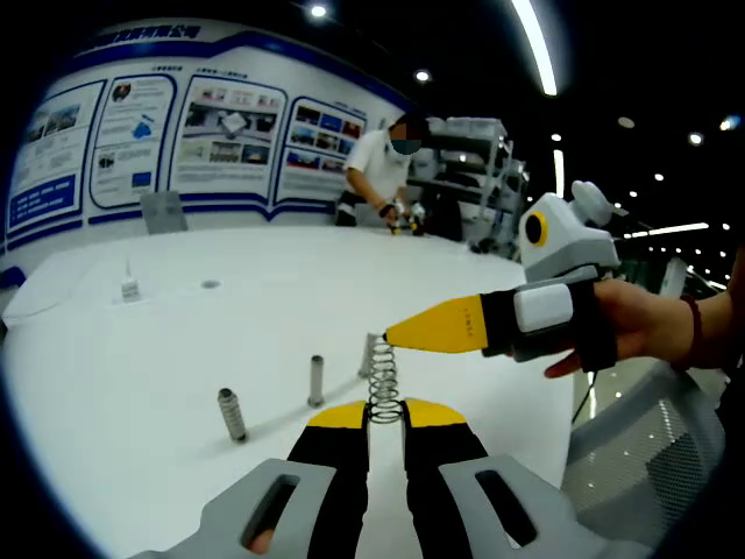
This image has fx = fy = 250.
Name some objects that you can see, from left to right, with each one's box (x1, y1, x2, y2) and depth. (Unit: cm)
- metal cylindrical peg: [218, 388, 248, 441], 13.8 cm
- metal cylindrical peg: [307, 355, 324, 408], 21.5 cm

